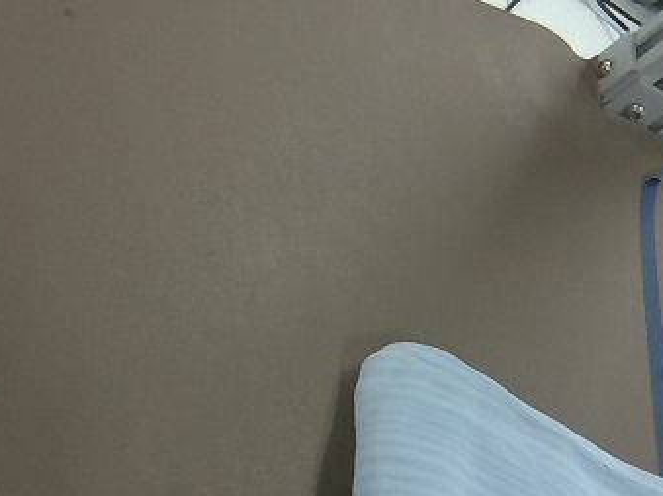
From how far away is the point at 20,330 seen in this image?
25.4 centimetres

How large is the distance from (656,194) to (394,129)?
15.4 centimetres

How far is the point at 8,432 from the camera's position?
23.9cm

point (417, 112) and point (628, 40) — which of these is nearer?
point (417, 112)

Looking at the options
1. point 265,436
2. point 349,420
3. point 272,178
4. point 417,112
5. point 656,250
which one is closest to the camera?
point 265,436

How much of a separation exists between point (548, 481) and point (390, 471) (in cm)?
7.4

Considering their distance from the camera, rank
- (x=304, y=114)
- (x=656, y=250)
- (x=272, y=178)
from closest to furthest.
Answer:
(x=272, y=178)
(x=304, y=114)
(x=656, y=250)

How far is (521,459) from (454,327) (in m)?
0.054

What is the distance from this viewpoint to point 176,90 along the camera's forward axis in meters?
0.326

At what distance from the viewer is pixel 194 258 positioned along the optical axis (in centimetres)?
29.8

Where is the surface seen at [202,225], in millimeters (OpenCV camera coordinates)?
(-43, -8, 306)

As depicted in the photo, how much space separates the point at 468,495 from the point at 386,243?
0.097m

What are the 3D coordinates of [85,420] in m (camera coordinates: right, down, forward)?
(-0.070, 0.049, 0.252)

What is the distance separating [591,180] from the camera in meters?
0.433

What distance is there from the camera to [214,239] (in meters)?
0.306

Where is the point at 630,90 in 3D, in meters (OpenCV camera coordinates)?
(0.139, -0.073, 0.445)

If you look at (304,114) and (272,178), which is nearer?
(272,178)

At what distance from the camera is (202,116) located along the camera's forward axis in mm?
327

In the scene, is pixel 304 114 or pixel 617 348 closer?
pixel 304 114

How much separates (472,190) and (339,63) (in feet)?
0.249

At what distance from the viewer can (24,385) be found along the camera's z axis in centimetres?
24.7

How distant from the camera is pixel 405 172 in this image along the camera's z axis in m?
0.371

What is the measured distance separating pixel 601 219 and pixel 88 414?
0.863 ft
